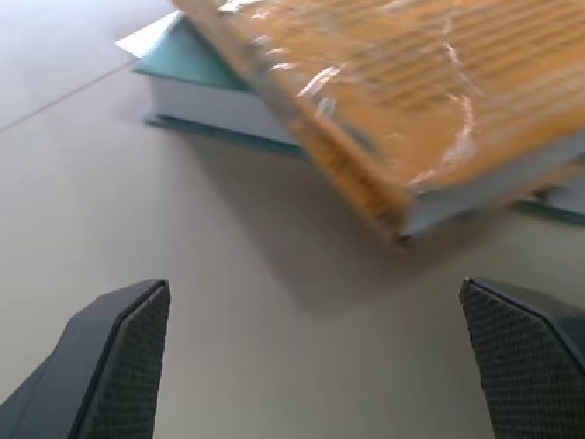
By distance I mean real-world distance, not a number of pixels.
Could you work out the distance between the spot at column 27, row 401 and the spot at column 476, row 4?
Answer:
10.3 in
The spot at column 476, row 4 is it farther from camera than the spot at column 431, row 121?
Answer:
Yes
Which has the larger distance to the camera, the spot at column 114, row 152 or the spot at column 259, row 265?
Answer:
The spot at column 114, row 152
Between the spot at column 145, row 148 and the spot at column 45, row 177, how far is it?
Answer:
2.0 in
